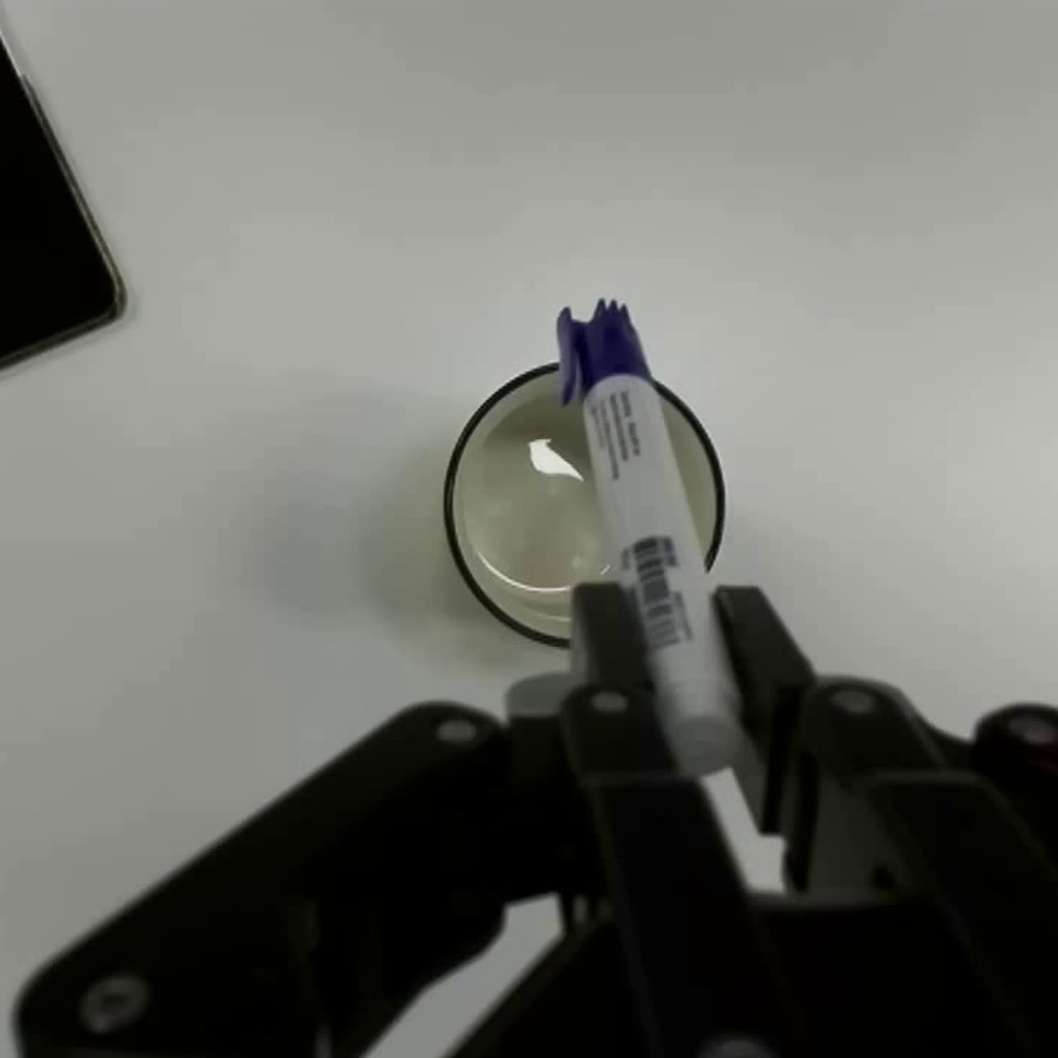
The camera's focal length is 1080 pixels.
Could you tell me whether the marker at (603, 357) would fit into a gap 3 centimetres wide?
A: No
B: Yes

B

